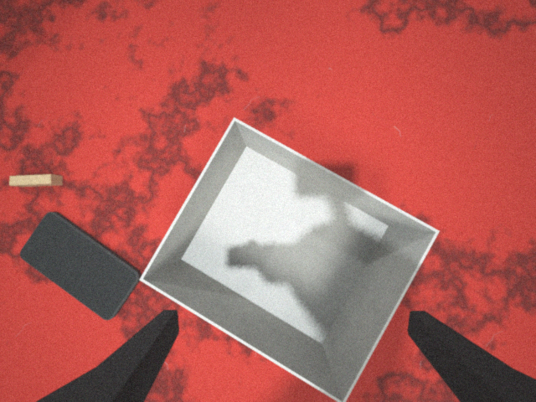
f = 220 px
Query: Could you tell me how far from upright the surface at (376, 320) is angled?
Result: 0 deg.
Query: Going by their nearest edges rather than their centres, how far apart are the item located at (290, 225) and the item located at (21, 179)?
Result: 17.5cm.
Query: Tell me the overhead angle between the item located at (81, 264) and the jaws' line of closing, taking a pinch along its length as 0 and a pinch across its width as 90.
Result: 34 deg.
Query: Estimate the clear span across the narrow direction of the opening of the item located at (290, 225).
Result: 15.7cm.
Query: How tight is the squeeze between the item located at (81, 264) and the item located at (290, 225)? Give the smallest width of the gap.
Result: 4.9cm.
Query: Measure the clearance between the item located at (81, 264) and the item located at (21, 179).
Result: 3.3cm.
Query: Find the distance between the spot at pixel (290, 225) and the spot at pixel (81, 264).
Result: 25.2cm.
